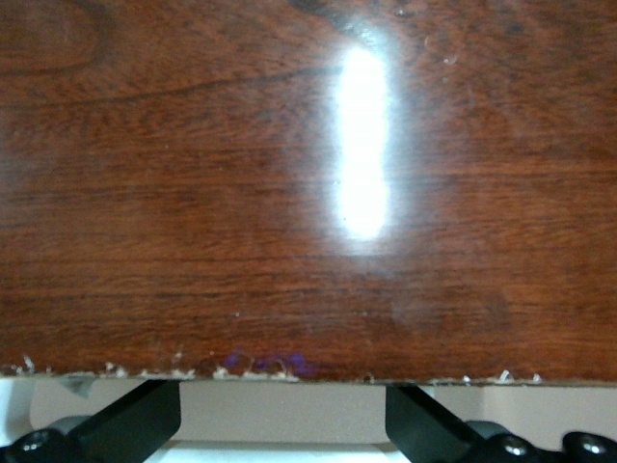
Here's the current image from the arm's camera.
**Question:** Are the camera and the spot at pixel (x=284, y=371) more than 6 centimetres apart? Write 1 for yes and 0 for no.
**Answer:** 1

**Question:** What is the direct line distance between the spot at pixel (x=488, y=385) and the spot at pixel (x=37, y=167), in centimeters? Reply in plain English.
**Answer:** The Euclidean distance from the spot at pixel (x=488, y=385) to the spot at pixel (x=37, y=167) measures 13.7 centimetres.

**Question:** Does the gap between the lens and the spot at pixel (x=276, y=62) exceed 5 centimetres? Write 1 for yes and 0 for no.
**Answer:** 1

**Question:** distance from camera to the spot at pixel (x=177, y=251), in centimeters? Reply in plain English.
**Answer:** The spot at pixel (x=177, y=251) appears at a camera distance of 10.0 centimetres.

**Question:** From the camera, how far is the spot at pixel (x=444, y=95), in centimeters? Reply in plain English.
**Answer:** The range from the camera to the spot at pixel (x=444, y=95) is 11.4 centimetres.

**Question:** How far does the spot at pixel (x=206, y=39) lie from the point of view of this shot, in centimeters? Reply in plain English.
**Answer:** The picture puts the spot at pixel (x=206, y=39) at a depth of 12.0 centimetres.

**Question:** Measure how far the spot at pixel (x=206, y=39) and the spot at pixel (x=444, y=95) are from each other. Measure in centimeters. Reply in plain English.
**Answer:** Taking depth into account, the spot at pixel (x=206, y=39) and the spot at pixel (x=444, y=95) are 7.8 centimetres apart.

**Question:** Find the distance between the spot at pixel (x=488, y=385) and the camera. Measure in centimeters. Reply in plain English.
**Answer:** From the viewpoint of this photo, the spot at pixel (x=488, y=385) is 9.3 centimetres away.

